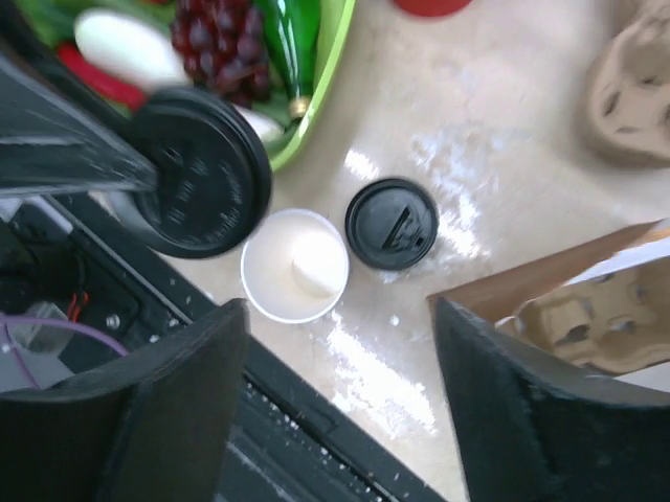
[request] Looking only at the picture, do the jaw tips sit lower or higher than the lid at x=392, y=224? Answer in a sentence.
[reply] The jaw tips are lower in the picture.
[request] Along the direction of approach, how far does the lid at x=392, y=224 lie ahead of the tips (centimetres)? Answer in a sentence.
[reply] It's 20.9 cm.
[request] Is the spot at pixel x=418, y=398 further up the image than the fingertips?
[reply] No.
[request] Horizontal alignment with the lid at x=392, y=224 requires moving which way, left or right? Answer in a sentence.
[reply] The answer is right.
